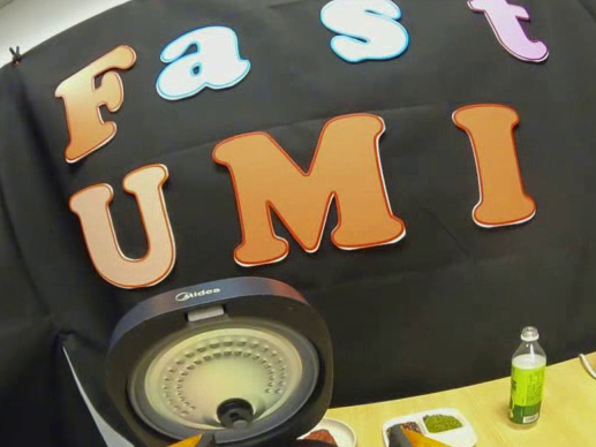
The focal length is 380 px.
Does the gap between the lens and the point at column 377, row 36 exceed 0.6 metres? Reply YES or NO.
YES.
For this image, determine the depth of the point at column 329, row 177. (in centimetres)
About 75.2 centimetres.
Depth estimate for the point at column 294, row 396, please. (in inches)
14.8 inches, roughly.
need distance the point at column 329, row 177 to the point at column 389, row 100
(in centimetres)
~23.8 centimetres
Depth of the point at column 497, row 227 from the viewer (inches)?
I'd estimate 27.9 inches.
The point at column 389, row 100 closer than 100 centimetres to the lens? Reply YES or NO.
YES.
